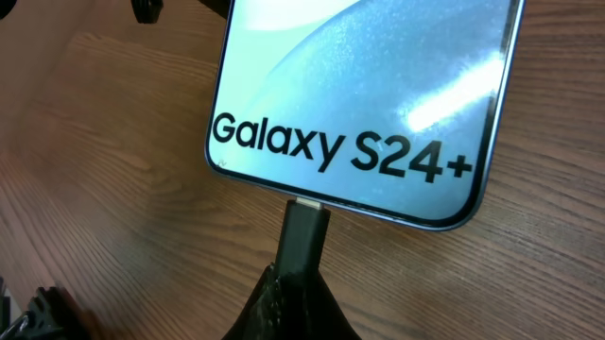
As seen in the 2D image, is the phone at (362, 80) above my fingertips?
yes

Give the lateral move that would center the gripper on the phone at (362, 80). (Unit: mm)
right by 15mm

